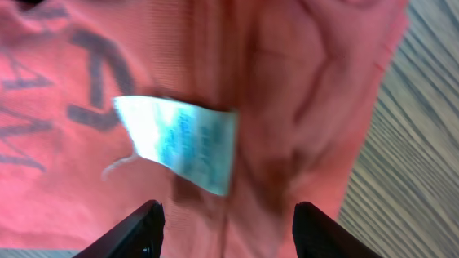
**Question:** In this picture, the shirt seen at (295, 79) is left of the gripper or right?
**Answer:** Right!

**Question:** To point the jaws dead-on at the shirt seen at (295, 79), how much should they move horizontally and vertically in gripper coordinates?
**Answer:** Right 3.3 cm, then up 3.5 cm

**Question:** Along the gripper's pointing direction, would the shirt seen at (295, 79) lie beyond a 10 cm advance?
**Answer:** No

